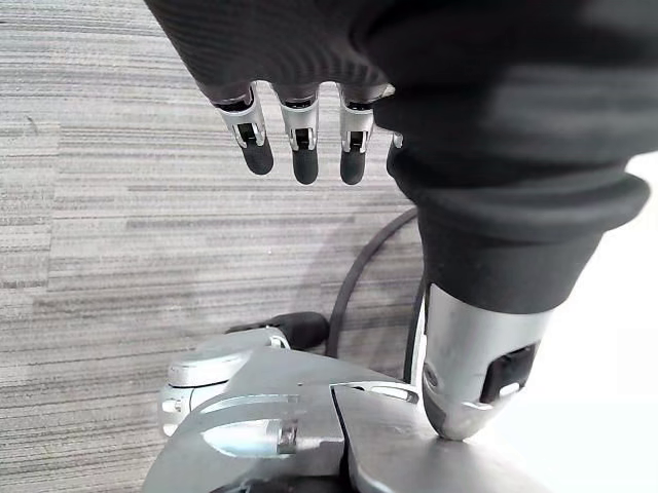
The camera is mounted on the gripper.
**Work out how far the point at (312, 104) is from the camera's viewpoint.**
About 15.2 cm

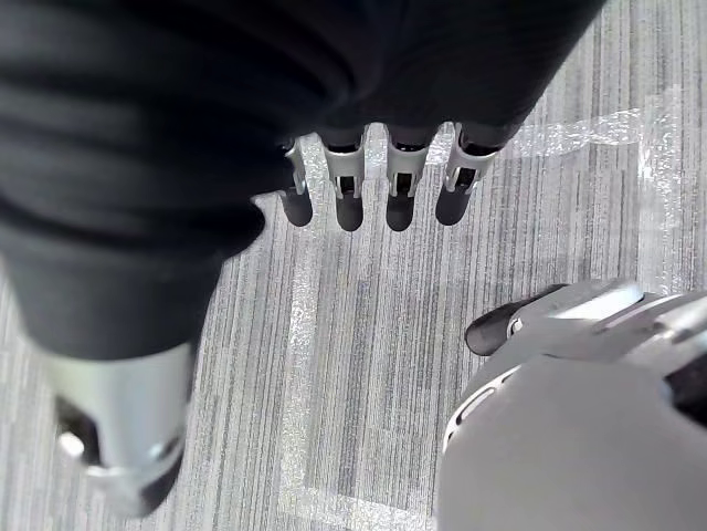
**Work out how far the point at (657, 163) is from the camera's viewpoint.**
About 47.8 cm

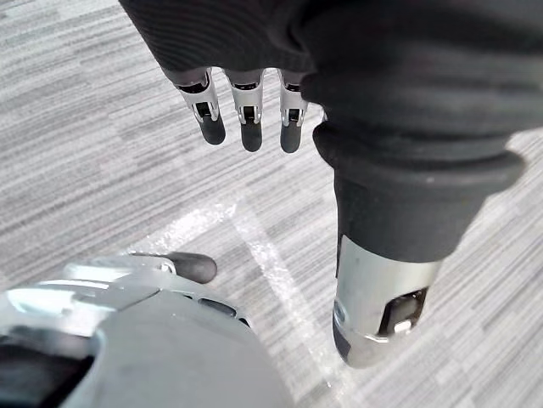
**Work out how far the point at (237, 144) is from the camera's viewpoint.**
About 56.5 cm

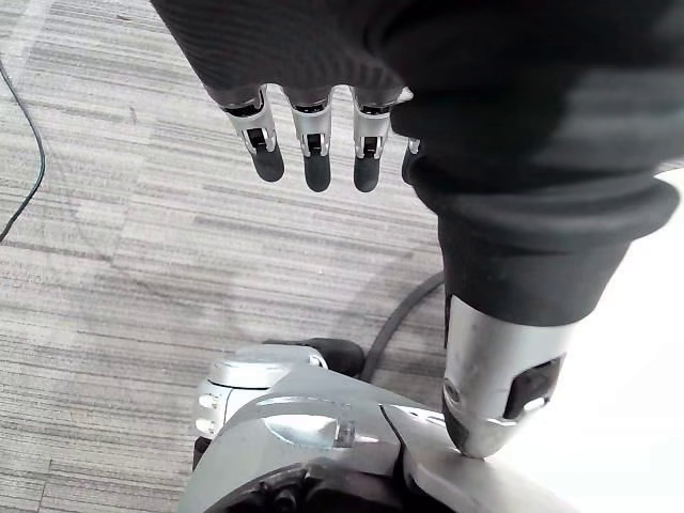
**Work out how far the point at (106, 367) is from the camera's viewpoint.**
About 52.5 cm

